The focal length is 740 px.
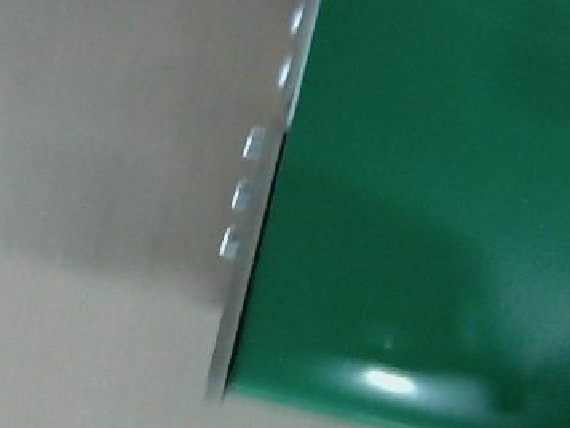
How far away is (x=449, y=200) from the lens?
0.20m

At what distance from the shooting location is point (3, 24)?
0.27 metres

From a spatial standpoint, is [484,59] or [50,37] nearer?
[484,59]

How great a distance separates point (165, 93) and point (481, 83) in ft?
0.40

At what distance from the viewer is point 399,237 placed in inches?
7.73

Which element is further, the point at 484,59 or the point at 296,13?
the point at 296,13

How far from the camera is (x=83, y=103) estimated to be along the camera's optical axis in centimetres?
27.0

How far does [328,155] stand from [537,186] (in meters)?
0.06

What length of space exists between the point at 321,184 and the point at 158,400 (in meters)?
0.13

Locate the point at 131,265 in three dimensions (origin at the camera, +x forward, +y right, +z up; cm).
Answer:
(27.4, -5.6, -1.9)

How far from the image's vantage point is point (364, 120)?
19.4cm

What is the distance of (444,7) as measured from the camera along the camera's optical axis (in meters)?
0.19

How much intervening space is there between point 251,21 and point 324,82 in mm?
82

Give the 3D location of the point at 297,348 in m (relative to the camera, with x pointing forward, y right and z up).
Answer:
(0.200, 0.003, -0.037)

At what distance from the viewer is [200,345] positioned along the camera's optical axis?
27.5 cm

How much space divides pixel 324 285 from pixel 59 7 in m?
0.15

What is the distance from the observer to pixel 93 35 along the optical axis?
0.880 ft

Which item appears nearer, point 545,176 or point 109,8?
point 545,176

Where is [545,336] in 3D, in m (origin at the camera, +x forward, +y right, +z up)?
(0.196, 0.071, -0.033)

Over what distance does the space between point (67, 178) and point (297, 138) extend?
113 mm

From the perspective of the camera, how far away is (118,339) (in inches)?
10.89
